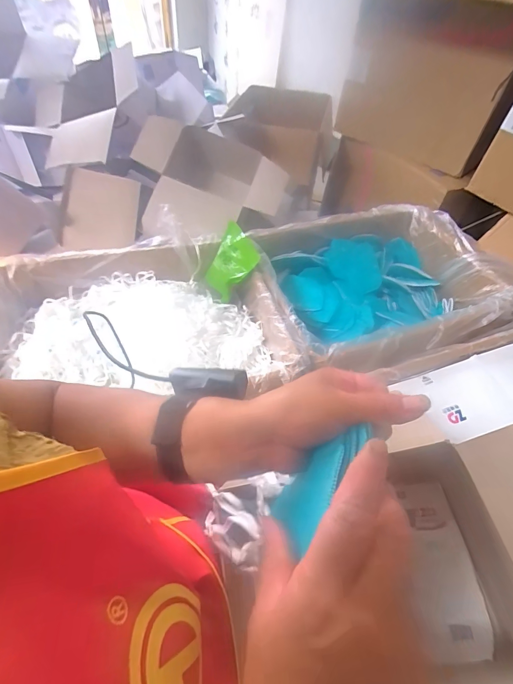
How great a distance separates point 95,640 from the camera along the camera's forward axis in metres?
0.164

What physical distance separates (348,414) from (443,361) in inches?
20.54

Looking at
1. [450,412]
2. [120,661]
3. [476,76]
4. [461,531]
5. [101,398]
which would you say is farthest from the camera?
[476,76]

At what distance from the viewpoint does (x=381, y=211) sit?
3.435 ft

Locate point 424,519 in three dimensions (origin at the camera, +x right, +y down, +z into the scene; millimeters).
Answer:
(230, 243, 461)

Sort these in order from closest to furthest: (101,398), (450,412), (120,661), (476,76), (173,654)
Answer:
(120,661) → (173,654) → (101,398) → (450,412) → (476,76)

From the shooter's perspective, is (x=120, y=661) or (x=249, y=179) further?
(x=249, y=179)

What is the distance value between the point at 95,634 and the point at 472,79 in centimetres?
153.3

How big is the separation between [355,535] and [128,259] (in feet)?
2.653

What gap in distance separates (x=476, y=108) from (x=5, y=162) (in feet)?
5.318

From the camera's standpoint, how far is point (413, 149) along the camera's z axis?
54.92 inches

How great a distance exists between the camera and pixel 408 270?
1000mm

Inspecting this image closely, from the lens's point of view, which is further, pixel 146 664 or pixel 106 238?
pixel 106 238

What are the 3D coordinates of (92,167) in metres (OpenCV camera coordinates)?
(-0.493, -0.523, 1.010)

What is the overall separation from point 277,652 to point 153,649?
82 millimetres

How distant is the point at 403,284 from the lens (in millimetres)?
1013

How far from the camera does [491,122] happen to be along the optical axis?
1.047 m

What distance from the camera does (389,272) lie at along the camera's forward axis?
102.1 centimetres

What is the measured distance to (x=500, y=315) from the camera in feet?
2.530

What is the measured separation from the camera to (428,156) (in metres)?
1.397

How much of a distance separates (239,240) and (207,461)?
2.046 feet

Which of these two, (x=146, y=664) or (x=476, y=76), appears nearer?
(x=146, y=664)

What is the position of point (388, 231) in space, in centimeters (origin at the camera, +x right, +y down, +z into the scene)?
(40.4, -33.7, 102.9)
